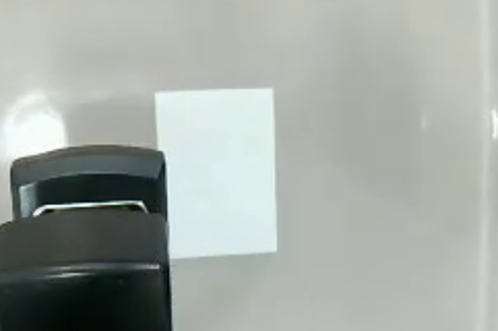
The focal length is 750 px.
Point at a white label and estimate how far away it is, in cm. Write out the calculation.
Location: (215, 131)
Opposite edges: (214, 92), (221, 256)
Size in the image = √((221 - 214)² + (256 - 92)²) = 164 px
Actual size ≈ 4.9 cm
Depth = focal length · actual size / size in the image = 750 · 4.9 / 164 = 22.4 cm
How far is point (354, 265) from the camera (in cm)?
23.0
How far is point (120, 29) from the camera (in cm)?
20.9
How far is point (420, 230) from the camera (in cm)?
22.9
